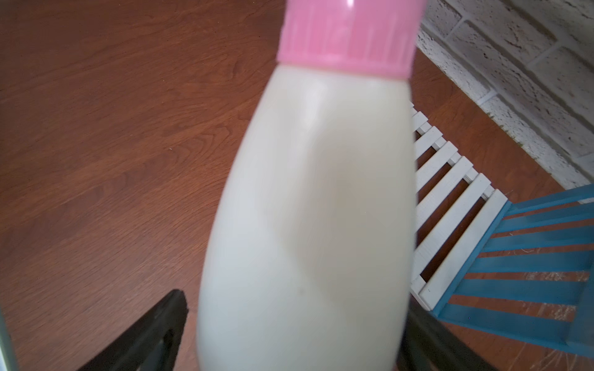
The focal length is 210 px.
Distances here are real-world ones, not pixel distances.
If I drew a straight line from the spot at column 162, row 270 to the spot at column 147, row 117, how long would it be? 0.213 m
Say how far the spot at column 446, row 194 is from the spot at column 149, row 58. 0.520 m
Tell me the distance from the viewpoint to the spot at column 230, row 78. 0.364 m
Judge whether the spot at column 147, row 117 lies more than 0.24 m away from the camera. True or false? True
